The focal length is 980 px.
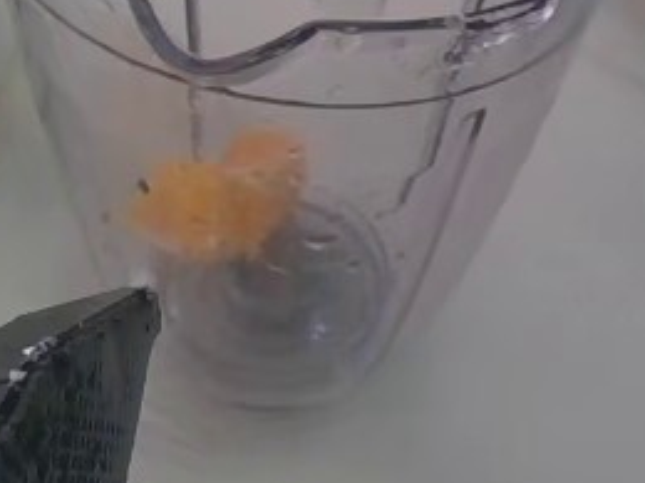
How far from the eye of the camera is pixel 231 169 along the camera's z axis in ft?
0.581

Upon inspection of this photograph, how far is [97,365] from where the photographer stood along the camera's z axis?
84 millimetres

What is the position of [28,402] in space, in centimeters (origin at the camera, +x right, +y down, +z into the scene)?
(-2.0, 1.1, 7.0)

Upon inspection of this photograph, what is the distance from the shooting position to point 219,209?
0.193 metres

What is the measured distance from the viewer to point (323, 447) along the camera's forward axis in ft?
0.959

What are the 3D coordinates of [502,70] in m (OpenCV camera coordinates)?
(0.029, -0.028, 0.155)

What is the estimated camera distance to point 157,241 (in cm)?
21.3

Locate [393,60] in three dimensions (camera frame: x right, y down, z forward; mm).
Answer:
(11, -27, 145)

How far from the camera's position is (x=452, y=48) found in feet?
0.475

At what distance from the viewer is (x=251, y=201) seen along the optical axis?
0.188 meters

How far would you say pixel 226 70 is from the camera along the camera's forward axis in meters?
0.144

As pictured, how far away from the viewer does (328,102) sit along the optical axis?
0.152 metres
